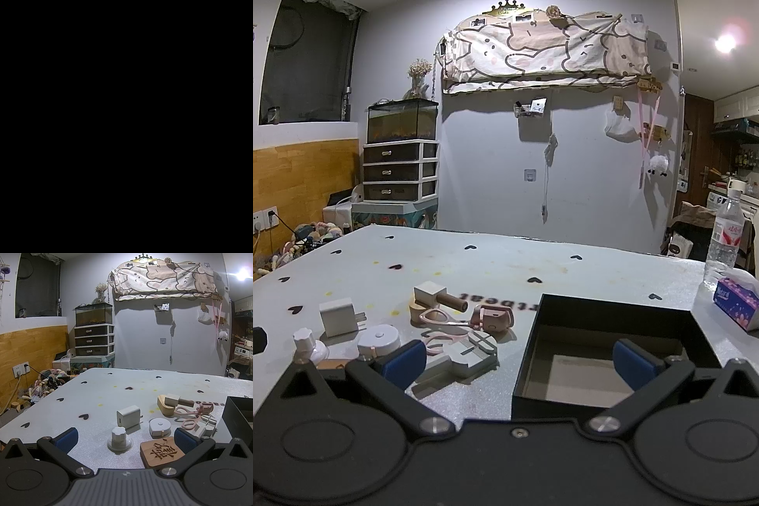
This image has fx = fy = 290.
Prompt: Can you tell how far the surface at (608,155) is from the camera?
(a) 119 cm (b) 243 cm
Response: (a) 119 cm

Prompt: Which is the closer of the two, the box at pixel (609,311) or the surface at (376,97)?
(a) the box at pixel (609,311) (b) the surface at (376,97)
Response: (a) the box at pixel (609,311)

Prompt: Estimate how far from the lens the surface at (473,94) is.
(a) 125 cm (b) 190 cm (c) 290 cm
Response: (a) 125 cm

